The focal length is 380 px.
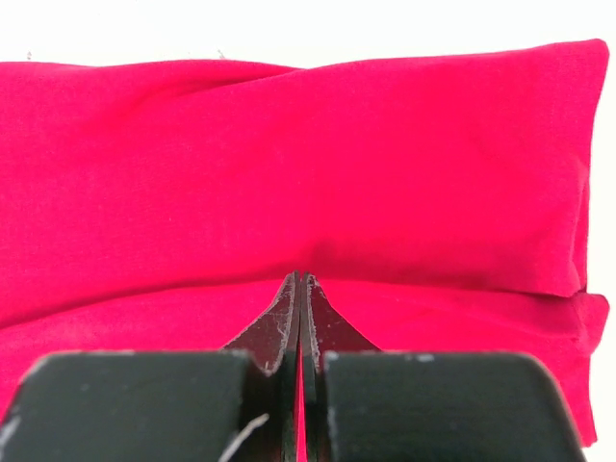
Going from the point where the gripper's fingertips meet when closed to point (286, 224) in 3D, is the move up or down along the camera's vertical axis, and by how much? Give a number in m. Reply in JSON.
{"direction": "up", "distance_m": 0.024}

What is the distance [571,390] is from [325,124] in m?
0.19

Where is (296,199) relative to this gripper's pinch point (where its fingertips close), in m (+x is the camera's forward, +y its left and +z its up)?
(0.031, 0.002, 0.036)

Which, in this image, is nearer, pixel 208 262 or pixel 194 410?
pixel 194 410

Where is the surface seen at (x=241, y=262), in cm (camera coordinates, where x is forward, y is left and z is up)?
(18.1, 3.1, -1.5)

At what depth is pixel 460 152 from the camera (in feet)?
0.59

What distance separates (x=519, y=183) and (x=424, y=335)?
8.7 centimetres

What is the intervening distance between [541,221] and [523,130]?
1.74 inches

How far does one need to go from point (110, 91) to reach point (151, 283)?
88mm

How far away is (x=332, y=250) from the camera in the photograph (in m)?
0.18

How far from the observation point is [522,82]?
175 mm

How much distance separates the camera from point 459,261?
18.6 cm

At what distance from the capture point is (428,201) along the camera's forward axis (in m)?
0.18

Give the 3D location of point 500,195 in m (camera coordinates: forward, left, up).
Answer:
(0.181, -0.094, 0.017)

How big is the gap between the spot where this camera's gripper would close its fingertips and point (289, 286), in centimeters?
2.0

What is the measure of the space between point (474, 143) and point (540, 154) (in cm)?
3.1

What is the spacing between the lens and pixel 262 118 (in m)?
0.17

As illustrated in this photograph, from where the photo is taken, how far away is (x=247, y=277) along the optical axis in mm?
182

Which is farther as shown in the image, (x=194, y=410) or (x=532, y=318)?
(x=532, y=318)

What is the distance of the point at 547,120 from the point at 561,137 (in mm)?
10

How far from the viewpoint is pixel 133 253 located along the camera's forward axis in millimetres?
177

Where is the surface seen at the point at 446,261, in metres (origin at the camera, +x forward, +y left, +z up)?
(0.186, -0.069, -0.015)

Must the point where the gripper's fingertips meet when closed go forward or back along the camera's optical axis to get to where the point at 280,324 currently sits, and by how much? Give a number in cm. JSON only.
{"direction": "back", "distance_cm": 5.5}

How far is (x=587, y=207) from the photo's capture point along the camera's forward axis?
0.622 ft
